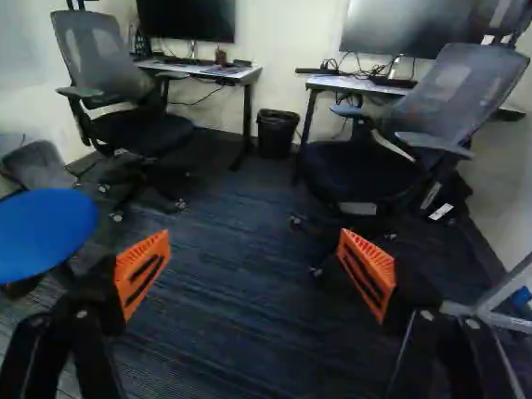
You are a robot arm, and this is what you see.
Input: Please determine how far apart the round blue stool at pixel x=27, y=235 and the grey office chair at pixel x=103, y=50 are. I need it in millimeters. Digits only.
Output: 1113
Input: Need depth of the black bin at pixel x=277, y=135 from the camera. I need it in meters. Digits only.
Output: 2.032
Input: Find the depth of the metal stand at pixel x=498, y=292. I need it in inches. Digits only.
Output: 32.9
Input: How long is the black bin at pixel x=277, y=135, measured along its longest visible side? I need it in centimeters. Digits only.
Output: 46.2
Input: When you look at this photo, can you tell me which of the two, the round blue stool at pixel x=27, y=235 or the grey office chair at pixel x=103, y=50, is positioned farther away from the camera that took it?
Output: grey office chair
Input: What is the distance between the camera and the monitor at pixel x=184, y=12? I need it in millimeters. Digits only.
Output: 1732
